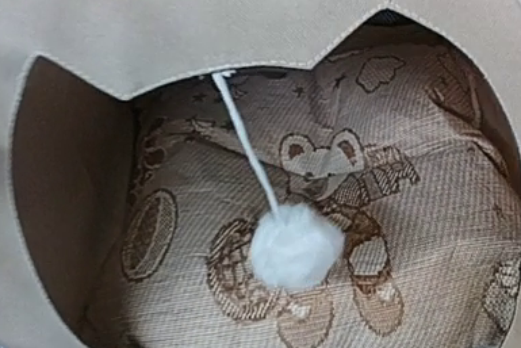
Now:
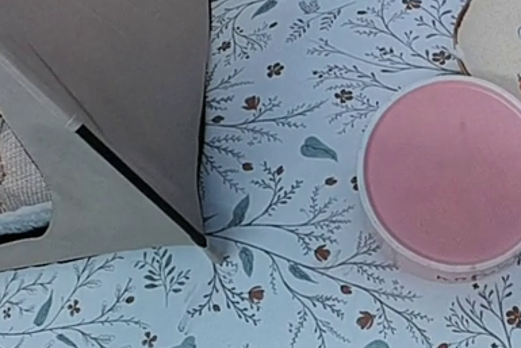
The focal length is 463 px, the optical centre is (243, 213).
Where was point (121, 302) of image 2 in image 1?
out of view
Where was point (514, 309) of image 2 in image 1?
out of view
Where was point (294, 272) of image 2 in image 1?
out of view
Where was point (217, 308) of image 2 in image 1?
out of view
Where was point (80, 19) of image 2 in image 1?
out of view
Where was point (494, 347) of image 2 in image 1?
out of view
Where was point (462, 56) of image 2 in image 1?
out of view
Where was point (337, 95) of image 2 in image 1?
out of view
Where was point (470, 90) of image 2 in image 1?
out of view
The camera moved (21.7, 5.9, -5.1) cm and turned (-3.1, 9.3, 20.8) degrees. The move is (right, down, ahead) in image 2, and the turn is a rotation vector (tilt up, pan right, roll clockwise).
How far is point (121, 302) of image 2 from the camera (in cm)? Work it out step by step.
Same point in image 1: out of view, so can't triangulate
Depth by eye ~ 35.1 cm
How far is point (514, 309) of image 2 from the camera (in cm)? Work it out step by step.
Same point in image 1: out of view, so can't triangulate
Depth by eye ~ 24.6 cm
